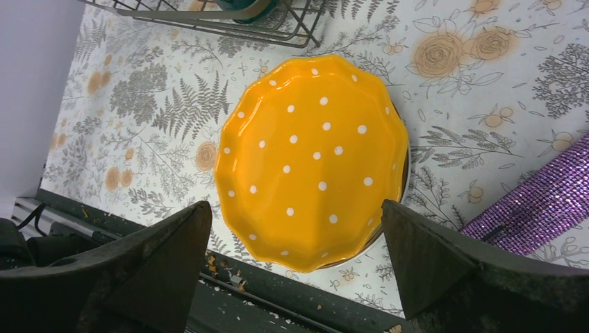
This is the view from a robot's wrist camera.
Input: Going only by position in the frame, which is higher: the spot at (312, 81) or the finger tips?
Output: The spot at (312, 81).
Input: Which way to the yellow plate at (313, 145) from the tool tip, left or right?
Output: Right.
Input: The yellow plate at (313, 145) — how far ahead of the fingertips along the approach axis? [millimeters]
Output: 116 millimeters.
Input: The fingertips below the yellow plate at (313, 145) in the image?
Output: Yes.
